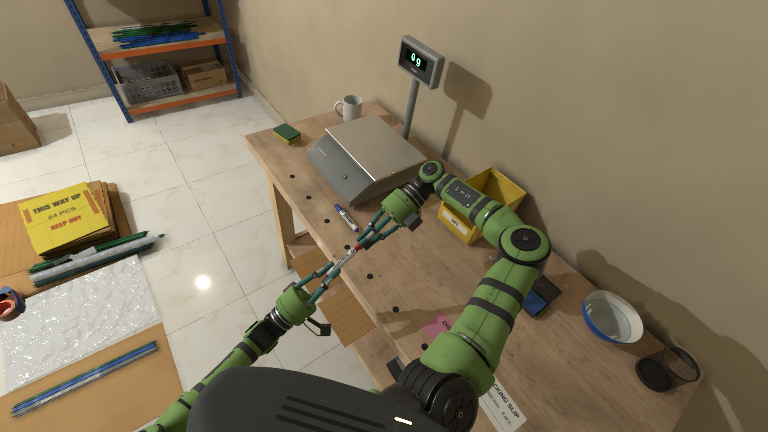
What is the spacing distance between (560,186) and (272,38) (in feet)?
7.00

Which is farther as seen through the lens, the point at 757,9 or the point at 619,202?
the point at 619,202

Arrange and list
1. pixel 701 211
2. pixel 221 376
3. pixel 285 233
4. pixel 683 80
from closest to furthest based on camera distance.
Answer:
pixel 221 376 → pixel 683 80 → pixel 701 211 → pixel 285 233

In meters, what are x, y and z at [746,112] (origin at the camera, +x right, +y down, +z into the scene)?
(0.690, -0.197, 0.636)

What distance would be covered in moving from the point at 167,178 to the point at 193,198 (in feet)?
0.92

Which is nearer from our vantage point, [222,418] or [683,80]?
[222,418]

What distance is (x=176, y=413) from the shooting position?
603mm

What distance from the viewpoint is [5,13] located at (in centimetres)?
217.1

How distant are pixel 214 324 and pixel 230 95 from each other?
218.3 cm

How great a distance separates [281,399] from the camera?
22.0 cm

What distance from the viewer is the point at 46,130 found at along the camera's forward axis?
8.014ft

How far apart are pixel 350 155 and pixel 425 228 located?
0.35 meters

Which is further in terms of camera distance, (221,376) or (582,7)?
(582,7)

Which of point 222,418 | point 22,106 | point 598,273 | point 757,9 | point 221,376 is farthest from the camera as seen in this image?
point 22,106

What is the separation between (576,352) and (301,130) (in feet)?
3.94

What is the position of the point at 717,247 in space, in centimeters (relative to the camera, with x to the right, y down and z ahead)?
(75.2, 7.1, 75.3)

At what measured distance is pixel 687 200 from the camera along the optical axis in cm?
76.4

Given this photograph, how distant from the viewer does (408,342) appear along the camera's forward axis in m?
0.84

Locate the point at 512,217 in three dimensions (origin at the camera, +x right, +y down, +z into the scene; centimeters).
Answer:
(25.1, 0.3, 65.2)

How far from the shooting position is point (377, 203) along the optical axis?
1144 mm

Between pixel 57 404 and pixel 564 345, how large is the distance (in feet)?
6.39

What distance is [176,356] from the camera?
5.117 ft

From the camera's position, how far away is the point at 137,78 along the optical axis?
9.297 ft
